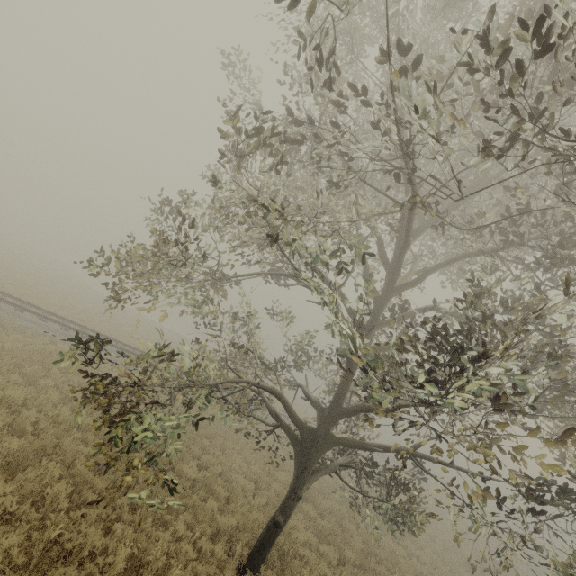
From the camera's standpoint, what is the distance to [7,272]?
2325 centimetres

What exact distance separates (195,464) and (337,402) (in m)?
5.72

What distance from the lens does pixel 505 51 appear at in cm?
255

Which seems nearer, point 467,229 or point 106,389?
point 467,229

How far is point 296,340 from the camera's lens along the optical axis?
11664 mm

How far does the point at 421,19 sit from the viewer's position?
26.3 ft

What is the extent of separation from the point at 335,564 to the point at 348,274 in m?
9.06

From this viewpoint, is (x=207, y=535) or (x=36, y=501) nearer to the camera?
(x=36, y=501)

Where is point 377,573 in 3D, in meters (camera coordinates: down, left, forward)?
(9.97, -3.12, 10.05)

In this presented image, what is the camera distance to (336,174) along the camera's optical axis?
25.8ft

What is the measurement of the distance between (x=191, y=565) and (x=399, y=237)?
951 cm

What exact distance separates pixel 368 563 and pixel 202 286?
1079 centimetres

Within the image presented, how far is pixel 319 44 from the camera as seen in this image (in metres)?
3.61

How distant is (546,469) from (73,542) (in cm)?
758

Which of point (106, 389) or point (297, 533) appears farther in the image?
point (297, 533)

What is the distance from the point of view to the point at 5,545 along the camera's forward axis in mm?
4457

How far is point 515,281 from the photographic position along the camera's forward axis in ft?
23.4

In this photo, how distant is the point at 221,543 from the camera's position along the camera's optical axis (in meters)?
7.46

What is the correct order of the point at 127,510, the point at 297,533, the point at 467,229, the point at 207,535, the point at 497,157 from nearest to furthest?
the point at 497,157, the point at 467,229, the point at 127,510, the point at 207,535, the point at 297,533

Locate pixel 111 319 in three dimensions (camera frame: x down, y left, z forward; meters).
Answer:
(2.99, 16.54, 26.94)

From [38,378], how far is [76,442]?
3181 millimetres

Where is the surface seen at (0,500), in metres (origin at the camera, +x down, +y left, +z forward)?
(3.89, 5.26, 5.27)

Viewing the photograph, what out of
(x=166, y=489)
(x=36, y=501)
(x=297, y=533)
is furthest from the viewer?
(x=297, y=533)
